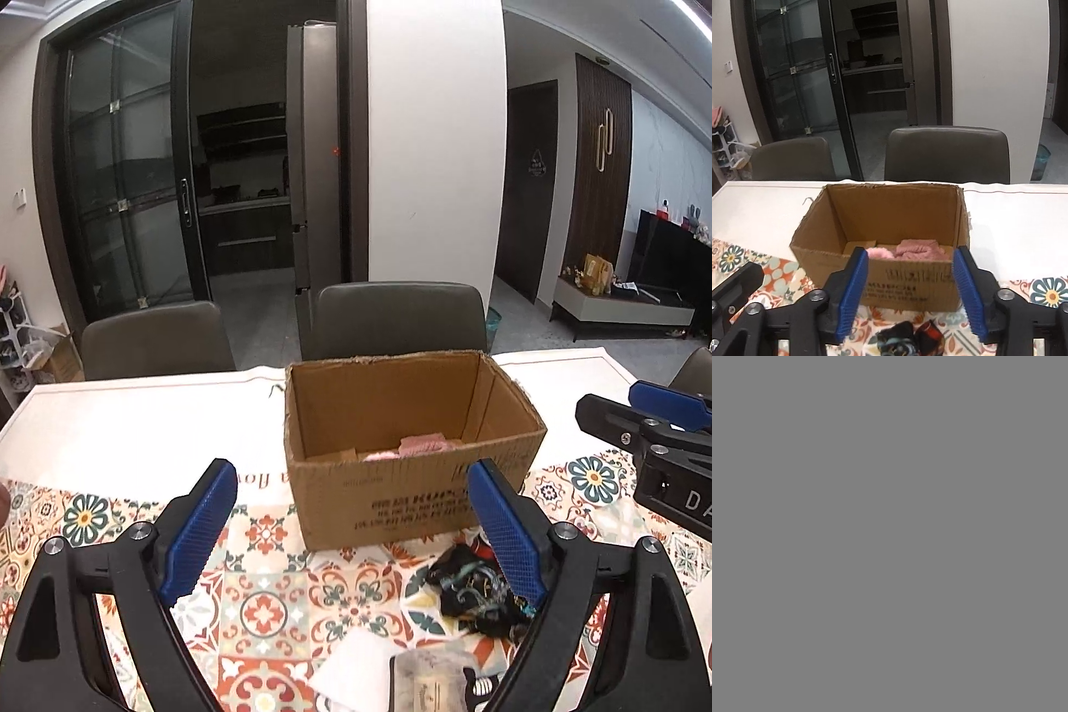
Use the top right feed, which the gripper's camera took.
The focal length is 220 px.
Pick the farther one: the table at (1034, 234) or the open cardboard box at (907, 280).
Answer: The table
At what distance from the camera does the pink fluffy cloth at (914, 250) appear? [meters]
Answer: 0.38 meters
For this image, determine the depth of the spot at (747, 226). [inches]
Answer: 22 inches
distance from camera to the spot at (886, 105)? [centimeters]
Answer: 334 centimeters
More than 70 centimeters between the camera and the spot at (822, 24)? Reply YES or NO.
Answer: YES
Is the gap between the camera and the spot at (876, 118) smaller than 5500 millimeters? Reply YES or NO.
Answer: YES
